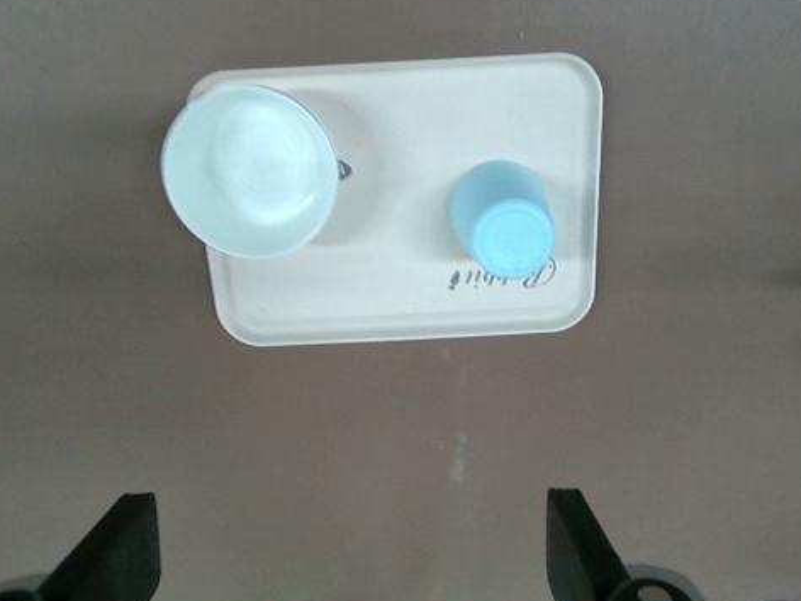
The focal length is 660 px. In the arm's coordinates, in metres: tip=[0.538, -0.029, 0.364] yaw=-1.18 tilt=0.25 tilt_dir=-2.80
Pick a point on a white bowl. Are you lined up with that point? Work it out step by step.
White bowl: pixel (250, 168)
Spot straight below the gripper: (389, 178)
Gap right in the image ≈ -0.101 m
Gap up in the image ≈ 0.012 m
Image right, in the arm's axes = (cos(yaw), sin(yaw)) = (cos(-1.18), sin(-1.18)) = (0.381, -0.925)
Image up, in the arm's axes = (-sin(yaw), cos(yaw)) = (0.925, 0.381)
Move = gap right · image right + gap up · image up = -0.101 · (0.381, -0.925) + 0.012 · (0.925, 0.381) = (-0.027, 0.098) m
Target = tip + move = (0.538, -0.029) + (-0.027, 0.098) = (0.511, 0.069) m
Length of the move = √((-0.027)² + 0.098²) = 0.102 m
Lined up (within 0.02 m)? 0.102 ≥ 0.02, so no
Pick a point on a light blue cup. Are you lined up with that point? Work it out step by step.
Light blue cup: pixel (499, 213)
Spot straight below the gripper: (389, 178)
Gap right in the image ≈ 0.073 m
Gap up in the image ≈ -0.005 m
Image right, in the arm's axes = (cos(yaw), sin(yaw)) = (cos(-1.18), sin(-1.18)) = (0.381, -0.925)
Image up, in the arm's axes = (-sin(yaw), cos(yaw)) = (0.925, 0.381)
Move = gap right · image right + gap up · image up = 0.073 · (0.381, -0.925) + (-0.005) · (0.925, 0.381) = (0.023, -0.069) m
Target = tip + move = (0.538, -0.029) + (0.023, -0.069) = (0.561, -0.098) m
Length of the move = √(0.023² + (-0.069)²) = 0.073 m
Lined up (within 0.02 m)? 0.073 ≥ 0.02, so no
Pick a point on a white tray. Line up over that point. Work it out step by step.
White tray: pixel (386, 272)
Spot straight below the gripper: (389, 178)
Gap right in the image ≈ -0.004 m
Gap up in the image ≈ -0.077 m
Image right, in the arm's axes = (cos(yaw), sin(yaw)) = (cos(-1.18), sin(-1.18)) = (0.381, -0.925)
Image up, in the arm's axes = (-sin(yaw), cos(yaw)) = (0.925, 0.381)
Move = gap right · image right + gap up · image up = -0.004 · (0.381, -0.925) + (-0.077) · (0.925, 0.381) = (-0.073, -0.026) m
Target = tip + move = (0.538, -0.029) + (-0.073, -0.026) = (0.465, -0.055) m
Length of the move = √((-0.073)² + (-0.026)²) = 0.077 m
Lined up to begin with (within 0.02 m)? 0.077 ≥ 0.02, so no
